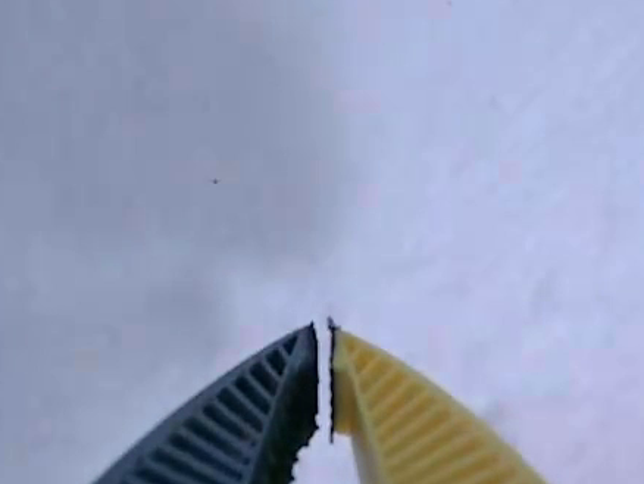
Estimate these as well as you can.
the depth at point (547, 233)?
5.8 inches.
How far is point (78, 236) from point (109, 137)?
0.8 inches.
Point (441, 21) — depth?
5.6 inches.
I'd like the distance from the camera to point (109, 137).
5.4 inches.
